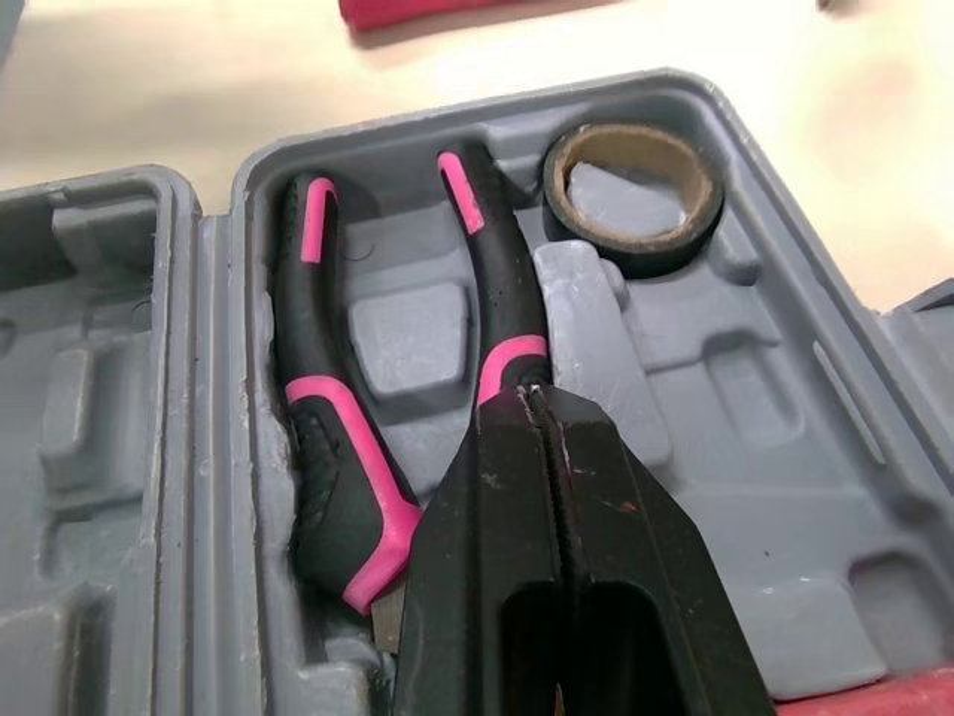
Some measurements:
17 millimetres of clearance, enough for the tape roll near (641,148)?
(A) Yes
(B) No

B

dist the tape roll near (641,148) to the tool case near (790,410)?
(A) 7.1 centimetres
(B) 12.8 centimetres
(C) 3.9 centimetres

A

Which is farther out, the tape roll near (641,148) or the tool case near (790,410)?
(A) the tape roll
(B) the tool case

A

